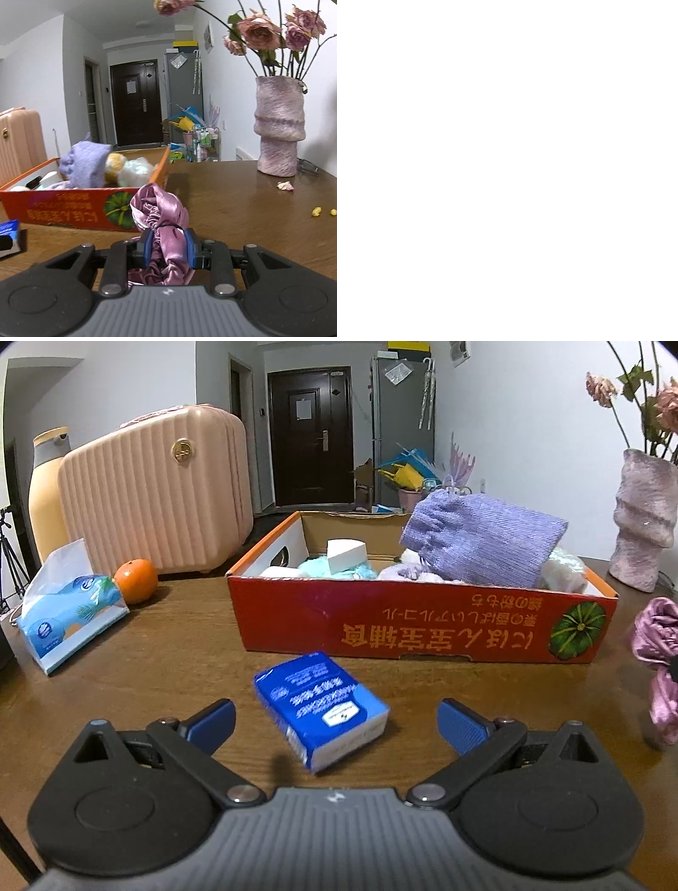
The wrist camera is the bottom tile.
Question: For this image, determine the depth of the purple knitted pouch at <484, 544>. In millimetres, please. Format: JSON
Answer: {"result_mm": 226}

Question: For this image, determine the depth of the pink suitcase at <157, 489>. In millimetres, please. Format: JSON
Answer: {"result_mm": 336}

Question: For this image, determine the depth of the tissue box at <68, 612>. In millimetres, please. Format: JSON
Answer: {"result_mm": 245}

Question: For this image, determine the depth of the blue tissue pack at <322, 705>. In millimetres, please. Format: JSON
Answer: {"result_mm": 174}

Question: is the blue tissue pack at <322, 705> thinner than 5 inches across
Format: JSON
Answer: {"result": true}

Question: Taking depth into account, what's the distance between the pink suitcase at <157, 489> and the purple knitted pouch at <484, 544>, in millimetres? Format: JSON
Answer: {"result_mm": 382}

